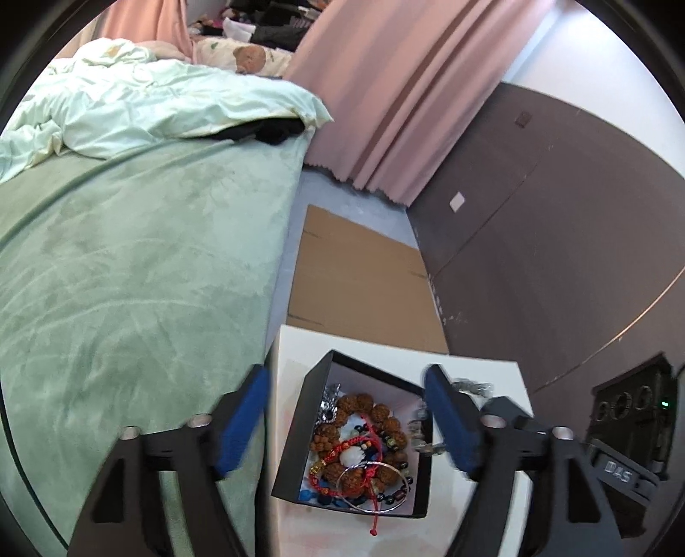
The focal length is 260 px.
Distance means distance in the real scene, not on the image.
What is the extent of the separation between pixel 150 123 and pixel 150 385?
0.46m

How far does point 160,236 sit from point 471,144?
156.2 centimetres

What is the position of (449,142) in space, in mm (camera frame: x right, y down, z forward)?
(620, -919, 1276)

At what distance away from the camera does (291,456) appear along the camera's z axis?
0.472 ft

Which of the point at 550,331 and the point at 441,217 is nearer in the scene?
the point at 550,331

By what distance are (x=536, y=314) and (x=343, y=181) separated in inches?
49.51

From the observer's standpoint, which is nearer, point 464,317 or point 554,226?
point 554,226

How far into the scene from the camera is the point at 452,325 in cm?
106.5

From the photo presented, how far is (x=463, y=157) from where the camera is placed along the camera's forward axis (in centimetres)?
124.1

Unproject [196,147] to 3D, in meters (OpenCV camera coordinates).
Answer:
(-0.273, -0.277, 0.370)

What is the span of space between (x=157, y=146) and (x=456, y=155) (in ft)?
4.98

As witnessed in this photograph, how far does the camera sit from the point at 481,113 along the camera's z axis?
1131 mm

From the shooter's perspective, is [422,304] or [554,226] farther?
[422,304]

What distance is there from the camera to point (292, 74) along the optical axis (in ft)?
3.29

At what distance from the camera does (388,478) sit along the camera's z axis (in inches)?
6.67

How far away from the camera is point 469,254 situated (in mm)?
1084

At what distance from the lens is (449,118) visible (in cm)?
114.3
